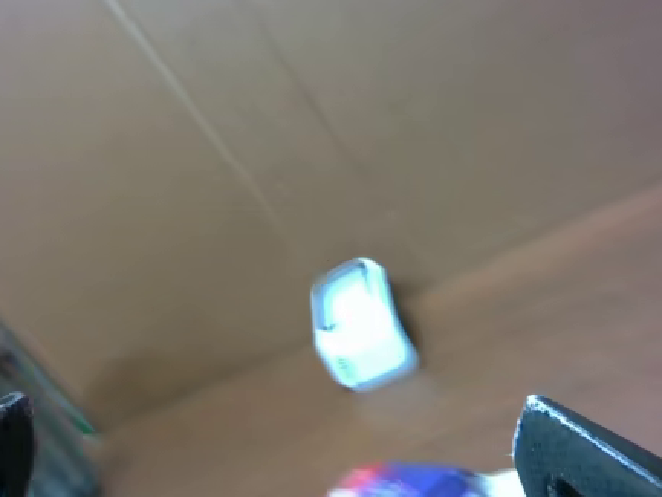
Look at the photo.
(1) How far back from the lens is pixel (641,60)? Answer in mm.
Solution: About 528 mm.
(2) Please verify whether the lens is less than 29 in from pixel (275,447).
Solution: Yes.
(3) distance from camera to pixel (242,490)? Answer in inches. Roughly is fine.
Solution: About 21 in.
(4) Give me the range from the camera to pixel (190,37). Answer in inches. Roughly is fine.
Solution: About 24 in.
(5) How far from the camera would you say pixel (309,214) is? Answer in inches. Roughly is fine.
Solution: About 27 in.
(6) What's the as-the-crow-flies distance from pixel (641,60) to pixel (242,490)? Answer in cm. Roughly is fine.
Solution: About 60 cm.
